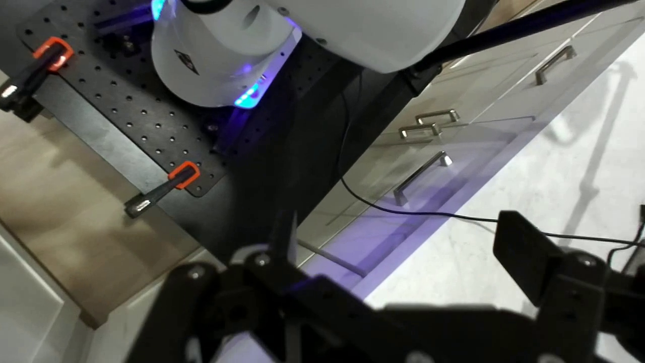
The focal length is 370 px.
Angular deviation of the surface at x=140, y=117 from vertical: 87 deg
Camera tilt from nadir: 27 deg
